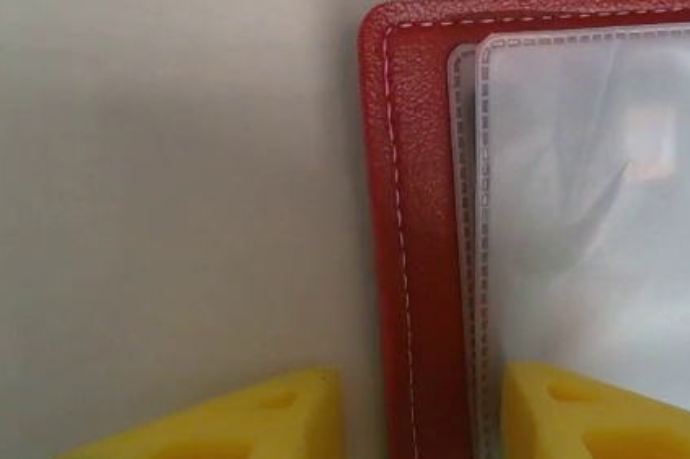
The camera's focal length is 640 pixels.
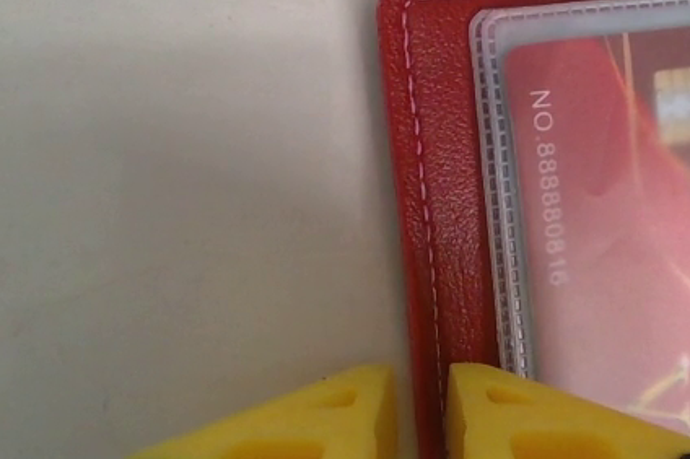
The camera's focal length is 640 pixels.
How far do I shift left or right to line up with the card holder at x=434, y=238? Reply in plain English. 2mm right to line up with the card holder at x=434, y=238.
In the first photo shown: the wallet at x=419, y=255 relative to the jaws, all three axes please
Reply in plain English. The fingertips need to go 0mm left, 20mm up and 7mm forward.
